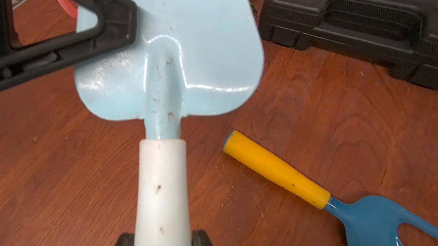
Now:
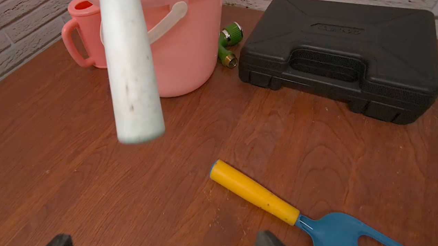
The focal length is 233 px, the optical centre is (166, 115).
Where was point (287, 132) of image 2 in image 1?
[314, 100]
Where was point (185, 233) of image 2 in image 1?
[194, 212]
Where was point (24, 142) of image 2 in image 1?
[7, 104]
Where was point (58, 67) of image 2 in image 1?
[45, 18]
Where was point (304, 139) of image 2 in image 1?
[334, 108]
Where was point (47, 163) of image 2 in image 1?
[35, 129]
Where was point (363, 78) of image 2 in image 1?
[418, 36]
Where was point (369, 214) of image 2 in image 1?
[411, 197]
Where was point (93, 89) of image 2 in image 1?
hidden
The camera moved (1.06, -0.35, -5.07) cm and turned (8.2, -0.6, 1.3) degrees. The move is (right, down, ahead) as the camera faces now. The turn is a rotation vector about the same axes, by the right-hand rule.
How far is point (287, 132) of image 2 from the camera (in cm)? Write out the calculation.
In image 1: (314, 100)
Lens distortion: small
Corrected for the turn = (314, 100) rotated by (-8.2, 0.6, -1.3) degrees = (317, 130)
Parallax in x = 317 − 287 = 30 px
Pixels from centre = 317 − 166 = 151 px
Depth = (focal length × move right − pixels from centre × move ahead) / parallax = (233 × 1.06 − 151 × (-5.07)) / 30 = (246.98 − (-765.57)) / 30 = 1012.55 / 30 = 33.8 cm
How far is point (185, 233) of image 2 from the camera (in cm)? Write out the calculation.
In image 1: (194, 212)
Lens distortion: small, but non-square pixels can throw off triangulation
Depth by eye ≈ 27.1 cm
